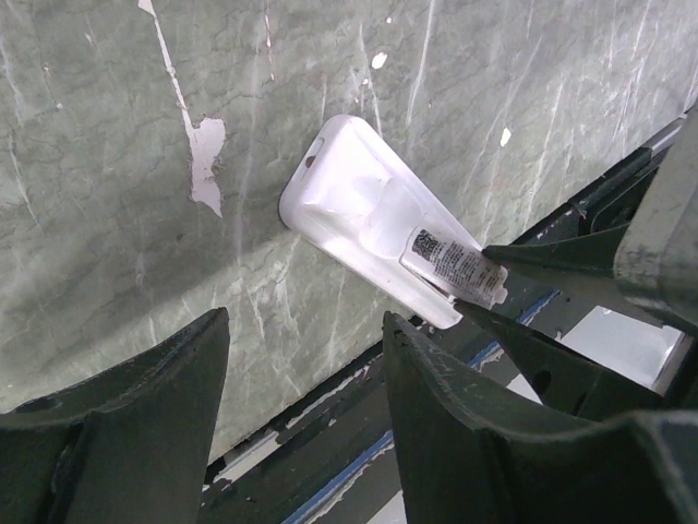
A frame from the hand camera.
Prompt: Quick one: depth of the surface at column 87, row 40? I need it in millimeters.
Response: It's about 121 millimeters away.

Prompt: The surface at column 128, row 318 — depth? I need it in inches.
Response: 6.0 inches.

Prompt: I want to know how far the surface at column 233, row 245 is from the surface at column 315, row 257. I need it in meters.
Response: They're about 0.040 meters apart.

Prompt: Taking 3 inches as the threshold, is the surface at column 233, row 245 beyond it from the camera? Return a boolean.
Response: True

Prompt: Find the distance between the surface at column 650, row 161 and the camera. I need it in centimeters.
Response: That's 41.7 centimeters.

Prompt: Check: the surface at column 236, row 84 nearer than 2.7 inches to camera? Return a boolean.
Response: False

